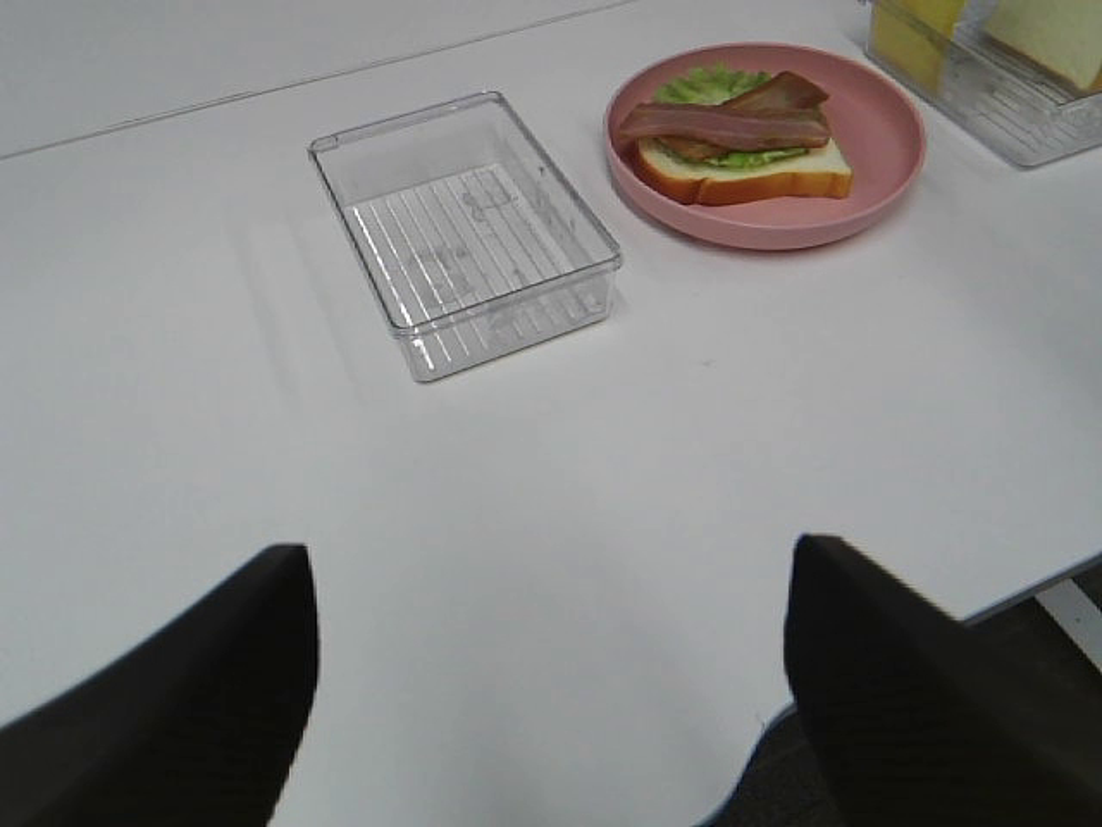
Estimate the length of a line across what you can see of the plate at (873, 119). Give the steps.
Real size ≈ 20.3 cm
Opposite edges: (605, 146), (923, 146)
Apparent size = 923 - 605 = 318 px
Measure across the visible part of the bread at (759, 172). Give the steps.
Real size ≈ 13.5 cm
Opposite edges: (637, 171), (851, 173)
Apparent size = √((851 - 637)² + (173 - 171)²) = 214 px
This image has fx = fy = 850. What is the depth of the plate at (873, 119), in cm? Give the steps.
Distance = focal length · real size / apparent size = 850 · 20.3 / 318 = 54.3 cm
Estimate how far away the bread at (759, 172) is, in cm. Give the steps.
Distance = focal length · real size / apparent size = 850 · 13.5 / 214 = 53.6 cm
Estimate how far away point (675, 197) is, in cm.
55.3
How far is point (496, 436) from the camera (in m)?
0.446
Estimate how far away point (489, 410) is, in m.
0.458
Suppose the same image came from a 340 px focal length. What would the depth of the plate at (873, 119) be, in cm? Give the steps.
Distance = focal length · real size / apparent size = 340 · 20.3 / 318 = 21.7 cm
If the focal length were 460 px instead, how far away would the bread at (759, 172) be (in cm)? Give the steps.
Distance = focal length · real size / apparent size = 460 · 13.5 / 214 = 29.0 cm
